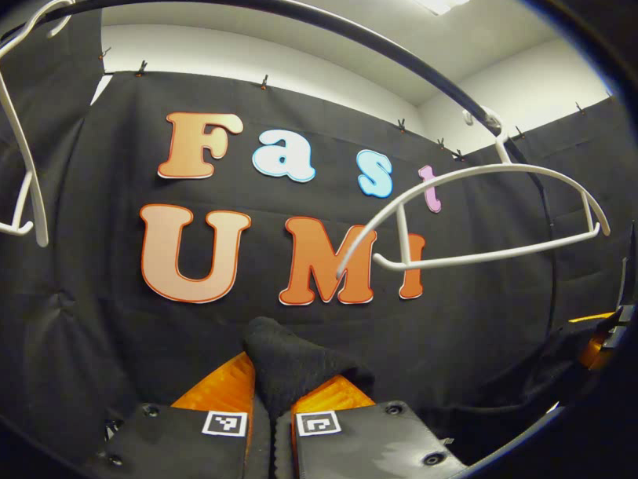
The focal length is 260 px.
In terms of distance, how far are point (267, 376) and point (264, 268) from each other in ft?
1.99

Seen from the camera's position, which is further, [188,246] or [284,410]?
[188,246]

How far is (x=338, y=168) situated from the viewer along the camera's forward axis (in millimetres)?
887

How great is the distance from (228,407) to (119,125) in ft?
3.02

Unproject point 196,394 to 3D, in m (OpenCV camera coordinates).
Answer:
(-0.048, 0.078, 0.079)

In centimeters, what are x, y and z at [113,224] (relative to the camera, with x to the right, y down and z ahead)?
(-55.2, -4.1, 51.2)

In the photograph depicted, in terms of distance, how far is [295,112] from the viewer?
882 millimetres

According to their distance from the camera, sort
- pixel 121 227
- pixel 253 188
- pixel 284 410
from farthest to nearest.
pixel 253 188 → pixel 121 227 → pixel 284 410

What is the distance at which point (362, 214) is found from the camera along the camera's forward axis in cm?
87.6

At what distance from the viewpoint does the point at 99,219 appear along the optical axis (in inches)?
19.16

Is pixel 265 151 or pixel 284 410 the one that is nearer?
pixel 284 410

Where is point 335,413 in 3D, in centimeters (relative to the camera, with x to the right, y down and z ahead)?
(1.1, 7.6, 7.5)

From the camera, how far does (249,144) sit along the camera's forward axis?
2.465ft

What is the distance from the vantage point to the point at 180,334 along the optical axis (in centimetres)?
55.9

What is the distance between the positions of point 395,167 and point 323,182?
1.270ft

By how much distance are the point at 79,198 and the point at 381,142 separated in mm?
1182

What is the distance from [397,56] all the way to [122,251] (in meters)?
0.73

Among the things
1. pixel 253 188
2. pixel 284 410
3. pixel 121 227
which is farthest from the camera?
pixel 253 188

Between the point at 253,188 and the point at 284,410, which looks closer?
the point at 284,410

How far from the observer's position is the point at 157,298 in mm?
549

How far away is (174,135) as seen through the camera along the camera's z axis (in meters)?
0.63

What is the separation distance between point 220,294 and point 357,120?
979 mm

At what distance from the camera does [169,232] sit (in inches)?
22.87
